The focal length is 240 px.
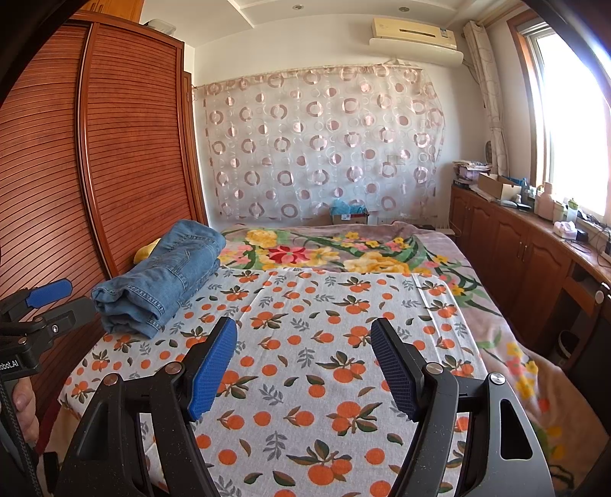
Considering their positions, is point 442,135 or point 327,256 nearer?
point 327,256

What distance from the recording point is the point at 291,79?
164.4 centimetres

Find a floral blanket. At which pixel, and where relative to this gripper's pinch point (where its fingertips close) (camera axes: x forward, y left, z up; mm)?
(344, 252), offset (1074, -208, 74)

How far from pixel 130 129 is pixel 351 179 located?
177.5cm

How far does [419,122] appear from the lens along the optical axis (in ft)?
5.425

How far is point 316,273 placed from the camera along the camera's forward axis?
0.530 meters

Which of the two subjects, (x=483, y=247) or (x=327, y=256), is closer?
(x=327, y=256)

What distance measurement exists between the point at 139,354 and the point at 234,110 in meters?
2.173

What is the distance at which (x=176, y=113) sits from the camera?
3.303ft

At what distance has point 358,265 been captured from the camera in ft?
3.540

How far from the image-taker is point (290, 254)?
1.220 m

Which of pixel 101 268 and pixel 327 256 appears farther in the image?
pixel 327 256

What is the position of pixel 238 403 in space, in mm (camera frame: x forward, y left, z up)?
(240, 78, -171)

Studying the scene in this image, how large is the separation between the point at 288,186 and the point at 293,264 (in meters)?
1.201

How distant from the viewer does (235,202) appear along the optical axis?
7.275 ft

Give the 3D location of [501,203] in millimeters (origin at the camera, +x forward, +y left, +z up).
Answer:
(1185, -1367, 388)

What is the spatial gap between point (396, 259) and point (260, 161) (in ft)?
5.029

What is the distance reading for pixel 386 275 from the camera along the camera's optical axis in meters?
0.503

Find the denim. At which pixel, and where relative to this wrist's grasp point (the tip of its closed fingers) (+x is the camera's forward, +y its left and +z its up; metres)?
[164,283], offset (0.226, 0.237, -0.003)
